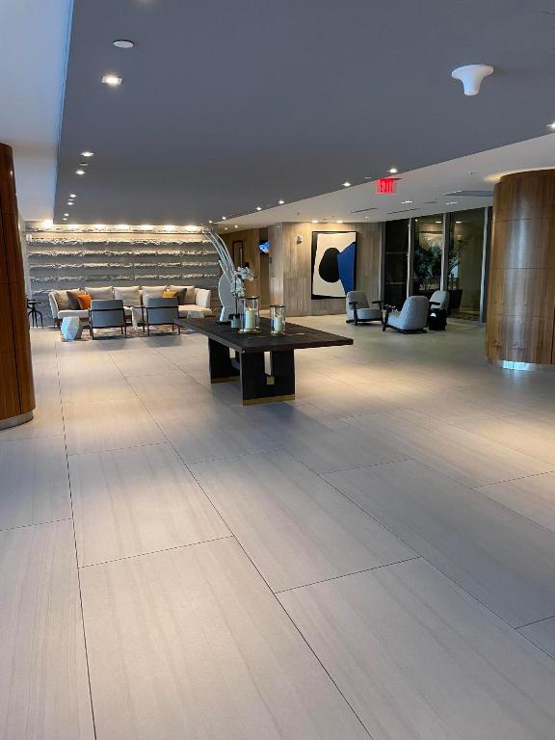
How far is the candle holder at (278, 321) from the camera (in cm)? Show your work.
Edge pixels: (277, 305), (278, 335)
Physical size ~ 31.0 cm
Size in the image = sqrt((278 - 277)**2 + (335 - 305)**2) = 30 px
Focal length ~ 560 px
Distance = focal length * physical size / size in the image = 560 * 31.0 / 30 = 578.7 cm
